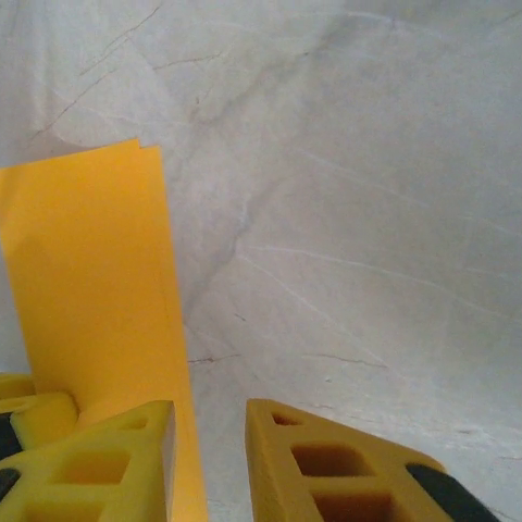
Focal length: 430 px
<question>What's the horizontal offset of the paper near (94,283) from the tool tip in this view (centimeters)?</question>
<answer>4.9 to the left</answer>
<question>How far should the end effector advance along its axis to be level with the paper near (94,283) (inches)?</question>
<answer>3.7</answer>
